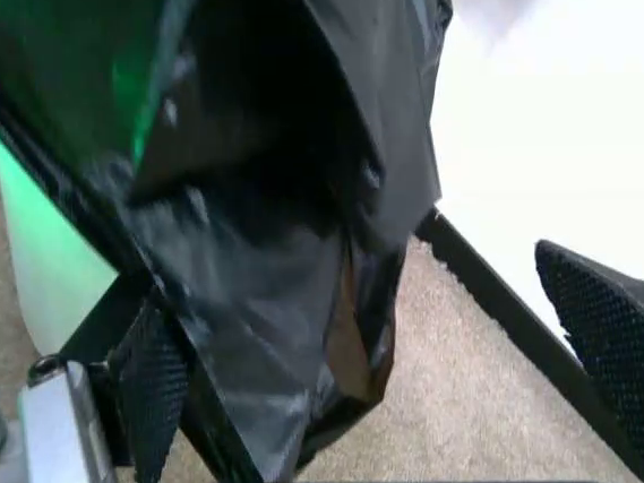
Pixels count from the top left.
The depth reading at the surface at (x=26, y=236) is 0.216m.
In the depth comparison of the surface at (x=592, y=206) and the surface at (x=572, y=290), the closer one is the surface at (x=572, y=290).
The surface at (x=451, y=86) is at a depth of 0.525m.
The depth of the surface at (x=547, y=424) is 0.523m.
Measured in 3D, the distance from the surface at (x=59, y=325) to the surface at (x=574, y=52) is 0.571m.
